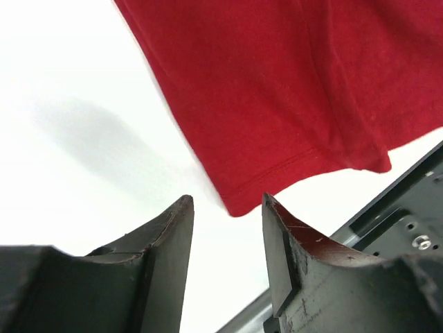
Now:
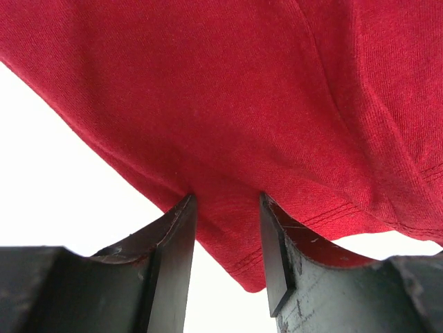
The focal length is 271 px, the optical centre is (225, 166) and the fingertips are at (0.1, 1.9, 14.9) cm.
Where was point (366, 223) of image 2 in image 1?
[325, 164]
